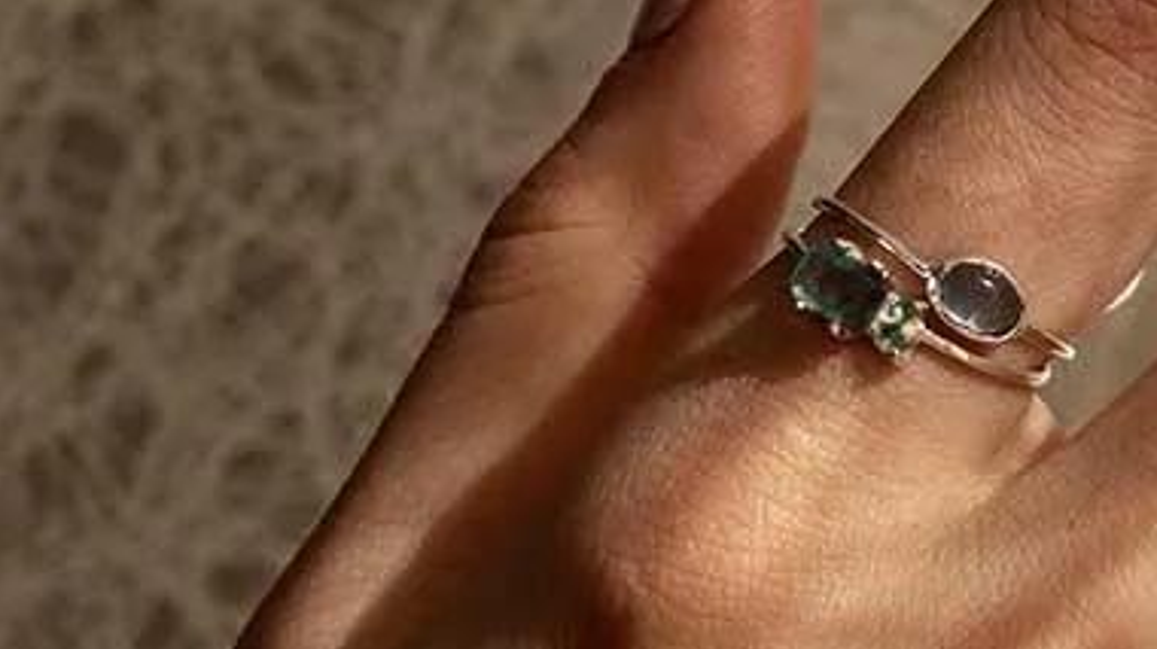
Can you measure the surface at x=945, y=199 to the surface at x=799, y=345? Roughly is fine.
13 mm
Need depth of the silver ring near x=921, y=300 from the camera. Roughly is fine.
374 mm
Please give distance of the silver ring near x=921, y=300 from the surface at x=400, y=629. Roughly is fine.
45 mm
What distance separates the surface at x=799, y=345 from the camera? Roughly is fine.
375 mm
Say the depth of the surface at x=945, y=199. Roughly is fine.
375 mm
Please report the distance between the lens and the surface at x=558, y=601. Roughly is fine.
377 mm
